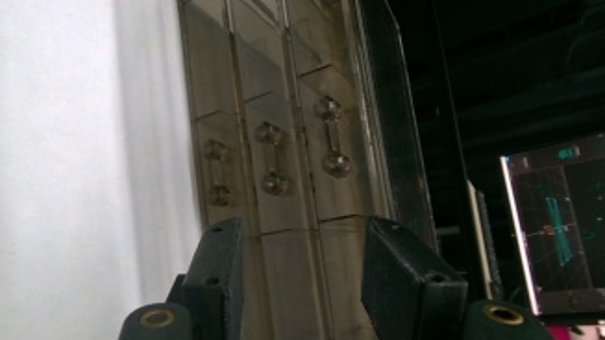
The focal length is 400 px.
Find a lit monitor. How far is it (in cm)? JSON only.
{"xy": [576, 222], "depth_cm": 136.2}
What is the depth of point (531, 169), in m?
1.425
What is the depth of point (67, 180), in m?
0.161
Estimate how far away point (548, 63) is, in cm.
150.3
